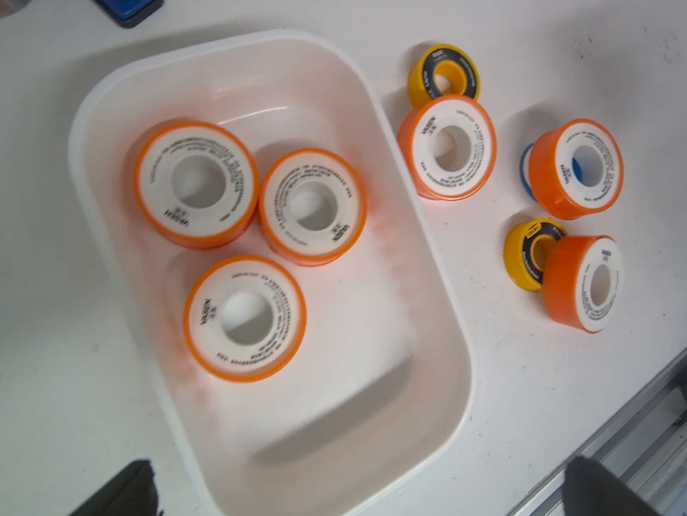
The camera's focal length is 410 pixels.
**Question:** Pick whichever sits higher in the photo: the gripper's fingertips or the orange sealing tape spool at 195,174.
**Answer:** the orange sealing tape spool at 195,174

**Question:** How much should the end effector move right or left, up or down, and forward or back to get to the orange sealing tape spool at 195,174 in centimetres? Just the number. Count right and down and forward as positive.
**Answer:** [-10.9, -1.3, +18.1]

